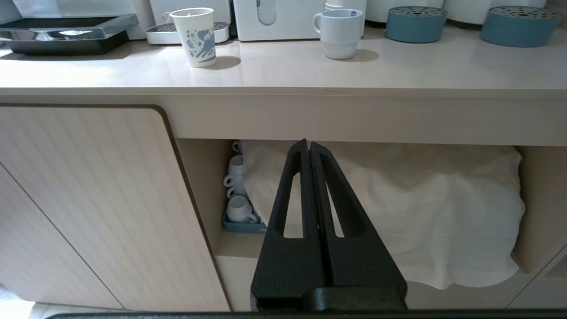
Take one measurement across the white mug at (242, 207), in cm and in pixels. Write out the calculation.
Physical span ≈ 7.6 cm
Opposite edges: (242, 196), (242, 222)
Span in pixels = 222 - 196 = 26 px
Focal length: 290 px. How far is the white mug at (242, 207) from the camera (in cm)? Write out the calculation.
Depth = focal length * physical span / span in pixels = 290 * 7.6 / 26 = 84.8 cm
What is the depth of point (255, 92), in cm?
47.0
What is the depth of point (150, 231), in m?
0.726
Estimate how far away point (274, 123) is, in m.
0.506
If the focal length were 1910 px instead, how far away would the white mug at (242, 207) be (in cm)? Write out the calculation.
Depth = focal length * physical span / span in pixels = 1910 * 7.6 / 26 = 558.3 cm
